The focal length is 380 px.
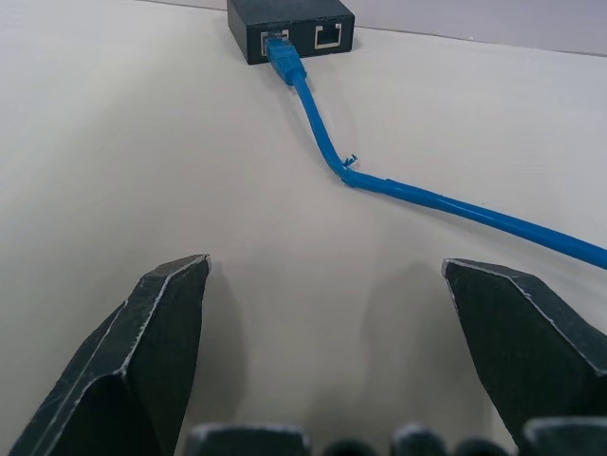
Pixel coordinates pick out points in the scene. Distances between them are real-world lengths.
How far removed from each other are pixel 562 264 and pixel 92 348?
122mm

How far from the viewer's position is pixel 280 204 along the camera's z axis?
0.123 m

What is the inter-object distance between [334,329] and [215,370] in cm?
3.1

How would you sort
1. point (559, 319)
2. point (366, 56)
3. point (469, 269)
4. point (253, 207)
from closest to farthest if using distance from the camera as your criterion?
1. point (559, 319)
2. point (469, 269)
3. point (253, 207)
4. point (366, 56)

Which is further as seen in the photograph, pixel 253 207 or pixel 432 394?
pixel 253 207

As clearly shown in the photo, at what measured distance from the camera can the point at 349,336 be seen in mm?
96

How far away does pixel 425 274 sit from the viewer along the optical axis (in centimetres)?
10.8

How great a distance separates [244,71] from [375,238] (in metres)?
0.110

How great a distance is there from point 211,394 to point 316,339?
28 mm

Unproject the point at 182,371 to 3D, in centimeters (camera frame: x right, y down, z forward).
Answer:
(-2.3, 2.9, 7.5)

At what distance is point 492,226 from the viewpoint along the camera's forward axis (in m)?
0.116

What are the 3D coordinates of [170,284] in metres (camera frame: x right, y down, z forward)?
(-0.025, 0.011, 0.074)

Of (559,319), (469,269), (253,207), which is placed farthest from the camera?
(253,207)

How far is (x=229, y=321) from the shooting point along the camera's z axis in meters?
0.098

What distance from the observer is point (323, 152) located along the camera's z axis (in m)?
0.135

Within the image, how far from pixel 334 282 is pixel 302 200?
0.032 metres

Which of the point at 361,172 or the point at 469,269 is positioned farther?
the point at 361,172

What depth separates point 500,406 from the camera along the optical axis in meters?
0.074

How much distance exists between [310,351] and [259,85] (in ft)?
0.404

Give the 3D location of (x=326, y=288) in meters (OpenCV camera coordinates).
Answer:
(0.008, 0.017, 0.105)

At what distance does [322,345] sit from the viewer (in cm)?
9.5

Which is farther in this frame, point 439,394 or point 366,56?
point 366,56

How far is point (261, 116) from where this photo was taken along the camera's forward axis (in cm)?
15.4
